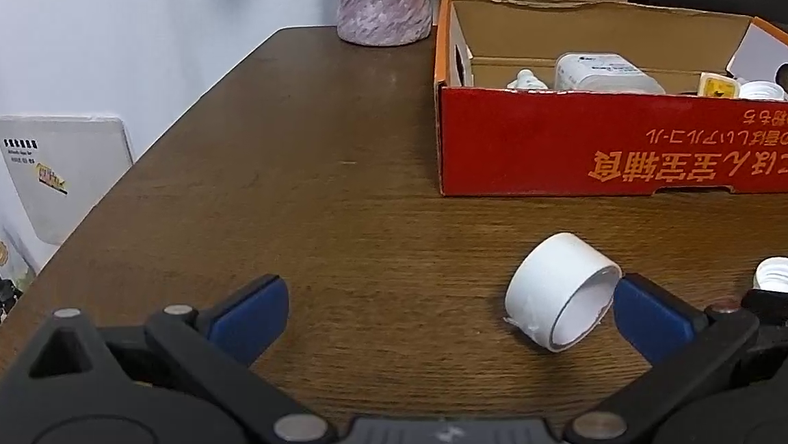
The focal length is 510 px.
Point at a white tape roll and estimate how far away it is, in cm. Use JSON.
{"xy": [559, 296], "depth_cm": 18.0}
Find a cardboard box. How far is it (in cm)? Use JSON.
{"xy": [506, 142], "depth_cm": 28.0}
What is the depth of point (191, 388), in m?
0.070
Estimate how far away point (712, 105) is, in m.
0.265
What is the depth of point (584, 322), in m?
0.209
